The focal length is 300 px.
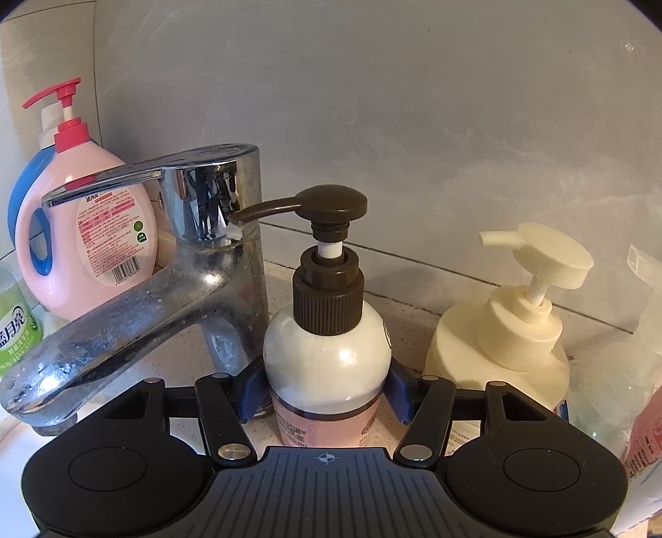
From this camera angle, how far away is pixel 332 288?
0.10 meters

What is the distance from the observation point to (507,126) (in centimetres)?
12.5

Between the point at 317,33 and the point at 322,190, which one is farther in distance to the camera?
the point at 317,33

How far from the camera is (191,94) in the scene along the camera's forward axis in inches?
8.03

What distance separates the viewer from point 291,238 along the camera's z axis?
0.769 ft

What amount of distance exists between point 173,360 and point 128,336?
0.474 ft

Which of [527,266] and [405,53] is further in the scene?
[405,53]

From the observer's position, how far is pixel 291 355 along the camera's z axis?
101 mm

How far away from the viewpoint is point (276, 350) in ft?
0.34

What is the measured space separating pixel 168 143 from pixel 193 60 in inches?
3.41

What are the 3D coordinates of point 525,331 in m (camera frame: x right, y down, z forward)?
(0.083, 0.018, 0.110)

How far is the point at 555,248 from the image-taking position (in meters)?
0.09

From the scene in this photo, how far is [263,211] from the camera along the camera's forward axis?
0.09 m

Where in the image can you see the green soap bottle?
[17,331]

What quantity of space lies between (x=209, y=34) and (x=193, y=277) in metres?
0.20

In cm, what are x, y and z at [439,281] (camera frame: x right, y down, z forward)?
(7.3, -0.5, 19.4)

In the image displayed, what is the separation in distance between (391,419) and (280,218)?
6.52 inches

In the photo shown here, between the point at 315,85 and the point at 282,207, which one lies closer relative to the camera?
the point at 282,207

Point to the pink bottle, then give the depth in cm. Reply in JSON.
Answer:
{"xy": [87, 248], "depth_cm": 21.5}
